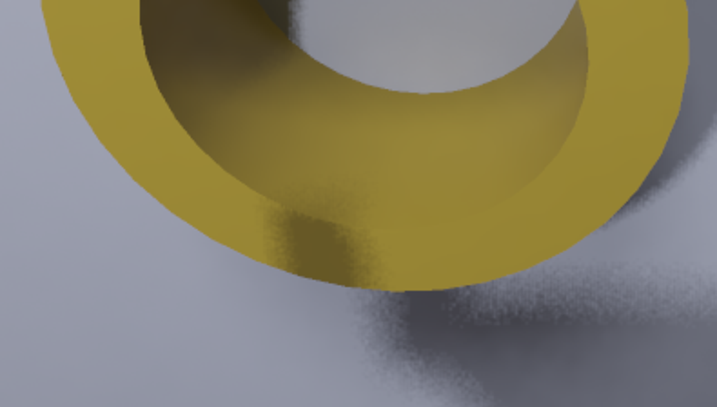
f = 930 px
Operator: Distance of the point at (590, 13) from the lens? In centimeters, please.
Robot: 14.4 centimeters
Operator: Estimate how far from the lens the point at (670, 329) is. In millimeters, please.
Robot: 252 millimeters
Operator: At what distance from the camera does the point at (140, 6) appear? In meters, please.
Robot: 0.161 meters
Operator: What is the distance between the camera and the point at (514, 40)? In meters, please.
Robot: 0.204 meters
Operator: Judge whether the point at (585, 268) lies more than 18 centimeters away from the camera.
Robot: yes
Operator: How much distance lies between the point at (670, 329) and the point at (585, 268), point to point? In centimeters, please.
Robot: 3.3 centimeters
